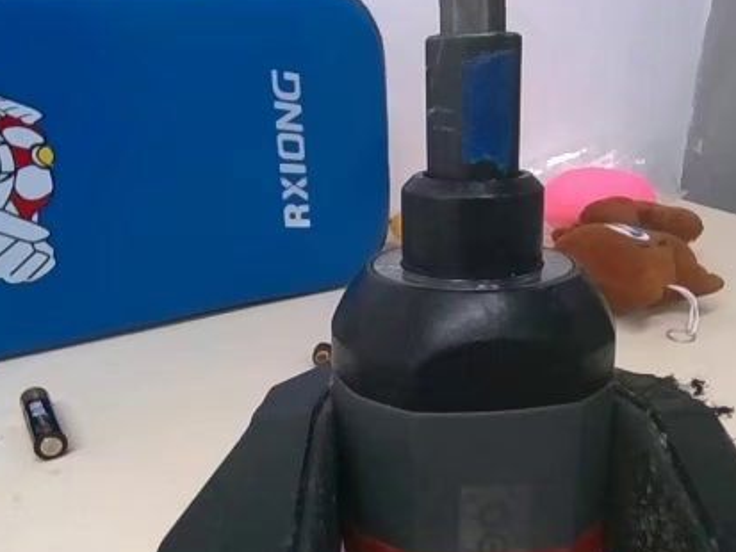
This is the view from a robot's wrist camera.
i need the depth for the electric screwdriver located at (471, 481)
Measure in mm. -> approx. 76 mm
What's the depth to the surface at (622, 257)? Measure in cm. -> approx. 41.2 cm
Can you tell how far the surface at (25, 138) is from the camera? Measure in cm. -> approx. 35.6 cm
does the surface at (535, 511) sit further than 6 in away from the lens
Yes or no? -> no
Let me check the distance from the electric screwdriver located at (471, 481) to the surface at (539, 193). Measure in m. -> approx. 0.034 m
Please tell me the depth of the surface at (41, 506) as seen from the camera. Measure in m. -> approx. 0.272 m
